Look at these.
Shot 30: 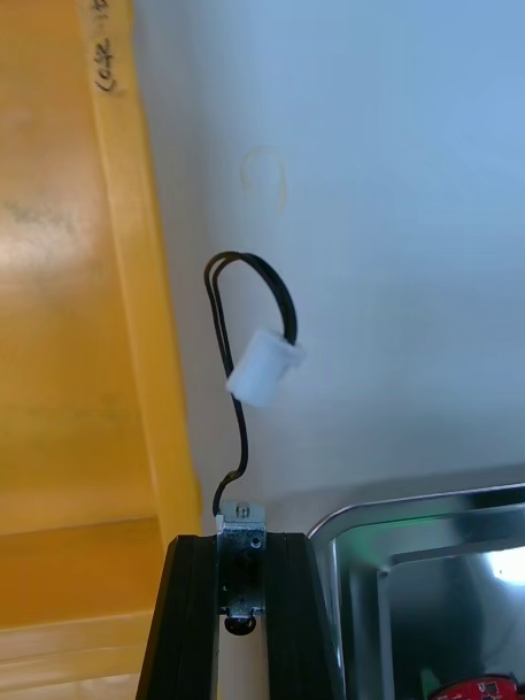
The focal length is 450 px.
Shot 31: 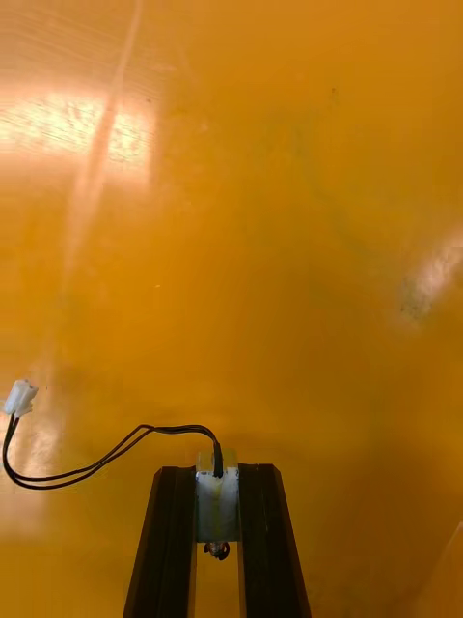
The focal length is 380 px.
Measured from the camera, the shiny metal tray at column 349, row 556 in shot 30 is 26.4 cm away.
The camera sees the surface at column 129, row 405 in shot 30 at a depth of 23.7 cm.
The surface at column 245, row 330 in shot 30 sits 23.7 cm from the camera.
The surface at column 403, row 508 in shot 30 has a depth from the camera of 22.8 cm.
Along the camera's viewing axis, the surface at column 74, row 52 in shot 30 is 20.3 cm out.
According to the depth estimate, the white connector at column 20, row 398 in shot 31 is 11.4 cm from the camera.
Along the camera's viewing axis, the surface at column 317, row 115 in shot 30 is 21.8 cm out.
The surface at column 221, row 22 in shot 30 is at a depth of 20.7 cm.
